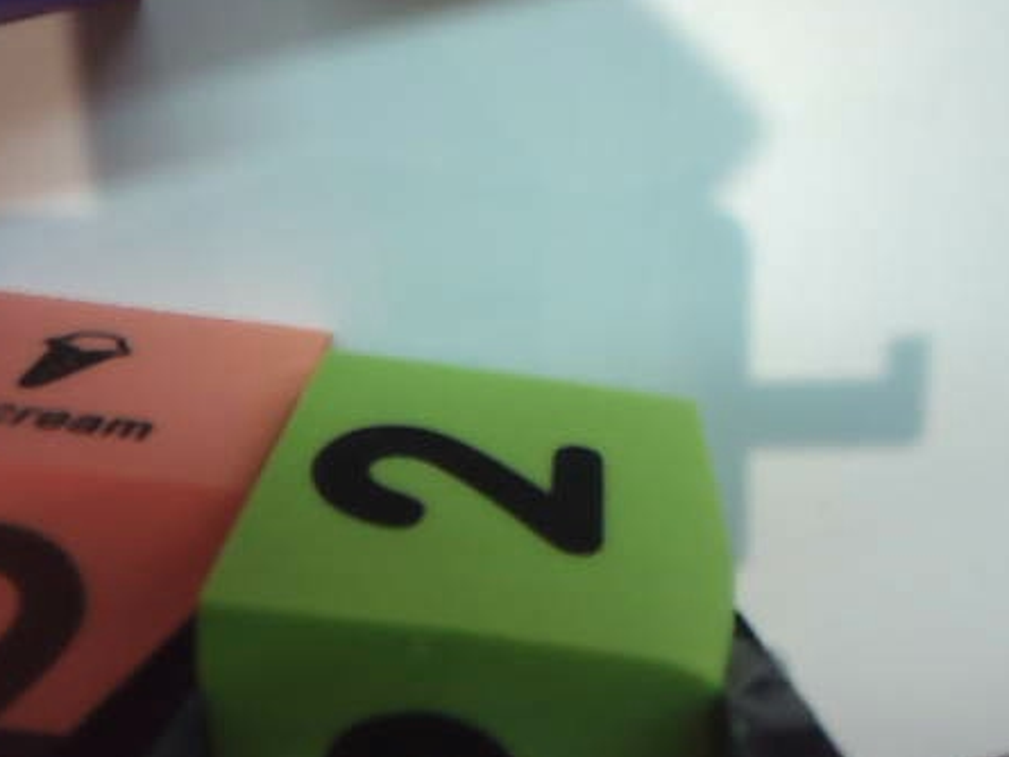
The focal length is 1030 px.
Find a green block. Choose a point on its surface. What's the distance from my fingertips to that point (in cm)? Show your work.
Where the fingertips would meet: pixel (469, 644), depth ≈ 9.5 cm
Green block: pixel (472, 579), depth ≈ 9.0 cm
Ahead = object depth − fingertip depth = 9.0 − 9.5 = -0.5 cm
Right of the fingertips ≈ 0.1 cm
Down from the fingertips ≈ -0.8 cm
Distance = √(ahead² + right² + down²) = √((-0.5)² + 0.1² + (-0.8)²) = 0.9 cm
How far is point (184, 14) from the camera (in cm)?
14.4
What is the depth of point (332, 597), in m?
0.09
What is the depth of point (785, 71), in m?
0.15
